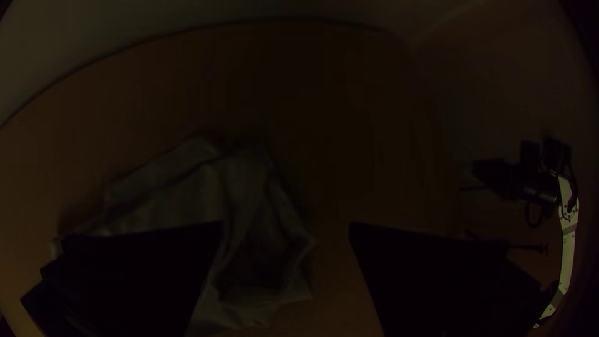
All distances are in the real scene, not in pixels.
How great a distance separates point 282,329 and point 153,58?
0.434m

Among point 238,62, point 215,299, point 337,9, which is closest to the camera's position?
point 215,299

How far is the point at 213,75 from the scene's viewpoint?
0.268 m

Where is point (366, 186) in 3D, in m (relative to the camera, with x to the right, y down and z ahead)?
(0.137, 0.027, 0.349)

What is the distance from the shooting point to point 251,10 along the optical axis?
0.305 m

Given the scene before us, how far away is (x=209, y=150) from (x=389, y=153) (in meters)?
0.323

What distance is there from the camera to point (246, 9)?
0.969 ft

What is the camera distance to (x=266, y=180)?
26.7 centimetres

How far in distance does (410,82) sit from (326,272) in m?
0.522

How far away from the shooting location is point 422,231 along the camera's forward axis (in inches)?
16.17

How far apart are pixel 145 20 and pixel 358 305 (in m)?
0.582

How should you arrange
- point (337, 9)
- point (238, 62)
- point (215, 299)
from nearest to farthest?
1. point (215, 299)
2. point (238, 62)
3. point (337, 9)

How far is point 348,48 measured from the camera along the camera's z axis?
395mm

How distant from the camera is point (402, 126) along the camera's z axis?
42.5 centimetres

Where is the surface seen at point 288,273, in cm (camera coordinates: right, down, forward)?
(0.3, 13.4, 26.2)

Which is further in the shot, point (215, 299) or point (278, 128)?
point (278, 128)

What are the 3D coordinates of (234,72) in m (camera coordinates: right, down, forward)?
(-0.074, -0.143, 0.282)

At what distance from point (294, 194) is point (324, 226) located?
68 mm

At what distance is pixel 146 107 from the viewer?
0.736 ft

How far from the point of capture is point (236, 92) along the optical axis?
0.279 meters

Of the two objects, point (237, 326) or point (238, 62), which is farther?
point (238, 62)

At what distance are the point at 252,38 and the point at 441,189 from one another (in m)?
0.575

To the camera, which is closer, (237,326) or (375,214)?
(237,326)
